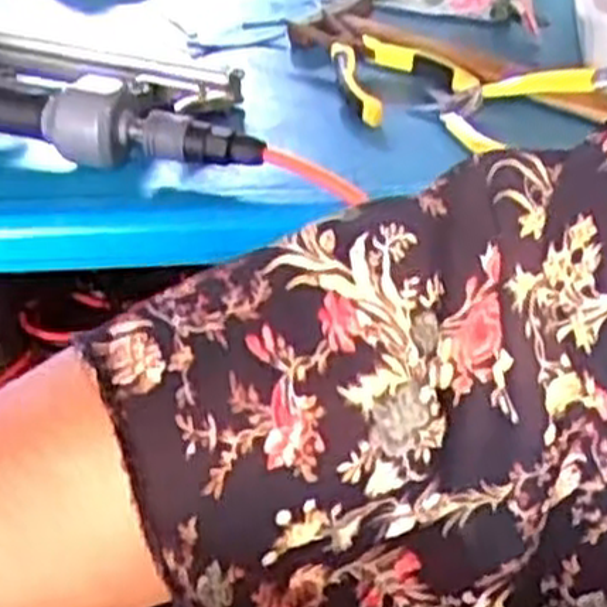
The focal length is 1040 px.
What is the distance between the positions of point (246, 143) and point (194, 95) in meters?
0.097

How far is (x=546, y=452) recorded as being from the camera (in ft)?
0.887

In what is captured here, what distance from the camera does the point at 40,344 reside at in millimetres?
1343

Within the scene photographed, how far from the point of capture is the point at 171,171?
66.2 centimetres

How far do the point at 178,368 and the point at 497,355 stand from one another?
8.4 cm

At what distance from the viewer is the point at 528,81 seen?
713 millimetres

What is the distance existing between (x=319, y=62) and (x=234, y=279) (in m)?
0.566

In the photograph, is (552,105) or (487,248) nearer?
(487,248)

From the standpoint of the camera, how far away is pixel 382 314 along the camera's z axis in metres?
0.255

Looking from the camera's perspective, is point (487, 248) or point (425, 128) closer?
point (487, 248)

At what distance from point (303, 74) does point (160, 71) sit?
11.6cm

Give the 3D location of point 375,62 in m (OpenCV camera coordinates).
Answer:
(0.054, -0.180, 0.774)

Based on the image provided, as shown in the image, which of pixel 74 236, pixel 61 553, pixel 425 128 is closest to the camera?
pixel 61 553

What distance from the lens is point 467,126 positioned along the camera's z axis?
710 millimetres

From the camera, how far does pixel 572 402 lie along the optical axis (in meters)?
0.268

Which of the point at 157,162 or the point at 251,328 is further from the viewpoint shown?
the point at 157,162

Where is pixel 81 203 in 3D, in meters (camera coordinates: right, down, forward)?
(-0.134, -0.061, 0.637)

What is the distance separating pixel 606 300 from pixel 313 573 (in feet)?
0.355

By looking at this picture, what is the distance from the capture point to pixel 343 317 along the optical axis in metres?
0.254

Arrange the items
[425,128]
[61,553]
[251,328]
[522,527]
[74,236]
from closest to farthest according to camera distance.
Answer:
[61,553]
[251,328]
[522,527]
[74,236]
[425,128]

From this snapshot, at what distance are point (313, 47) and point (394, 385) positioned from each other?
610 millimetres

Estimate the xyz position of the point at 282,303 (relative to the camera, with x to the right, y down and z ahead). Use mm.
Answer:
(-5, 0, 254)

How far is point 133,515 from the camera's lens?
23.0cm
